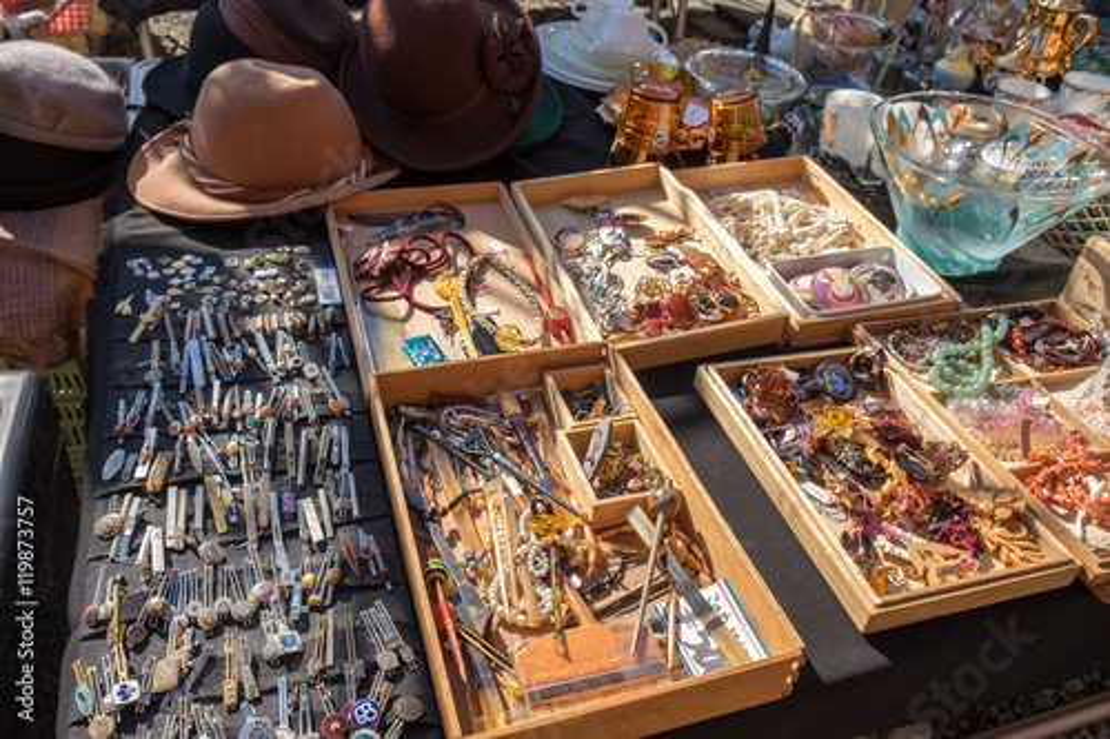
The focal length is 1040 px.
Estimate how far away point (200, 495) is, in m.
0.910
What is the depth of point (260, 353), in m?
1.055
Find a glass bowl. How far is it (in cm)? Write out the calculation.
Location: (744, 74)
Opposite edges: (687, 65), (804, 85)
Apparent span = √((804 - 687)² + (85 - 65)²) = 119 px
True span ≈ 17.2 cm
Distance = focal length × true span / apparent span = 1040 × 17.2 / 119 = 150.3 cm
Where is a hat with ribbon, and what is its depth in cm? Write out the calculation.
Location: (256, 149)
Opposite edges: (127, 174), (358, 132)
Apparent span = √((358 - 127)² + (174 - 132)²) = 235 px
True span ≈ 27.1 cm
Distance = focal length × true span / apparent span = 1040 × 27.1 / 235 = 119.9 cm
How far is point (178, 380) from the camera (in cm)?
101.4
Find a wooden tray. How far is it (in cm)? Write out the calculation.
Location: (829, 531)
Opposite edges: (695, 380), (1011, 598)
Apparent span = √((1011 - 695)² + (598 - 380)²) = 384 px
True span ≈ 32.1 cm
Distance = focal length × true span / apparent span = 1040 × 32.1 / 384 = 86.9 cm
